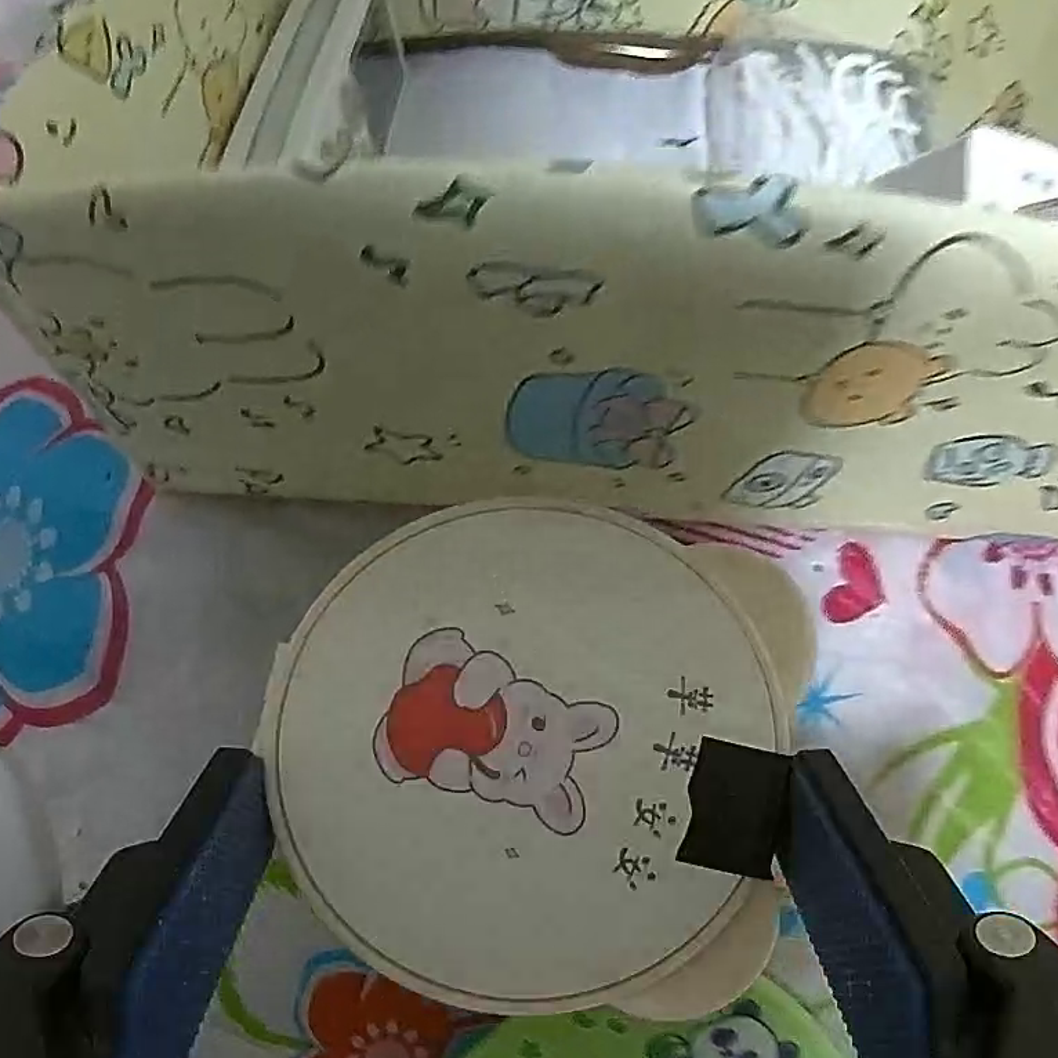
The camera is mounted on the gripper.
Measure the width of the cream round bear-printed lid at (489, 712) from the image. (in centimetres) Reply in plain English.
The estimated width of the cream round bear-printed lid at (489, 712) is 6.0 centimetres.
